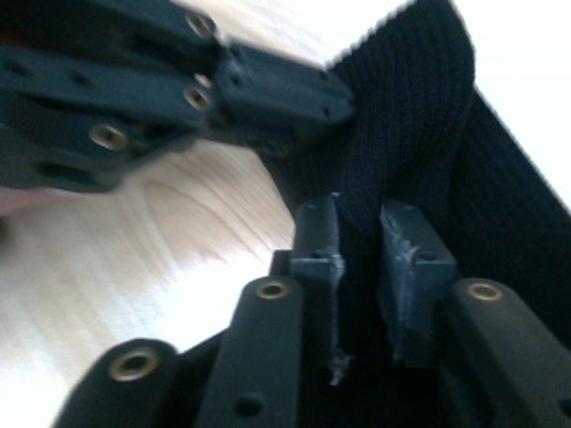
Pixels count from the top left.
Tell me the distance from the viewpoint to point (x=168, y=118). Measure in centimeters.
About 10 cm.

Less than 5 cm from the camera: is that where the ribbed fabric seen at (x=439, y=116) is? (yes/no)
No.

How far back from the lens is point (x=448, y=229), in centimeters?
About 10 cm.

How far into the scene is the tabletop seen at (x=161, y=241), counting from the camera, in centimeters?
About 16 cm.

